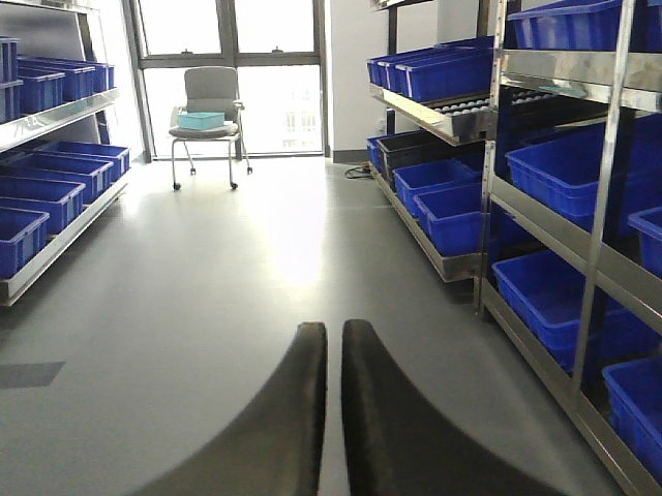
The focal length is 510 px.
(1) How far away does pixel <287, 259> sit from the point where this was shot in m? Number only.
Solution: 2.57
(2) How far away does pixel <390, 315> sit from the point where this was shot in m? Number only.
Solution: 2.01
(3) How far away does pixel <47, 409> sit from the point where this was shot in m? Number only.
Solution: 1.55
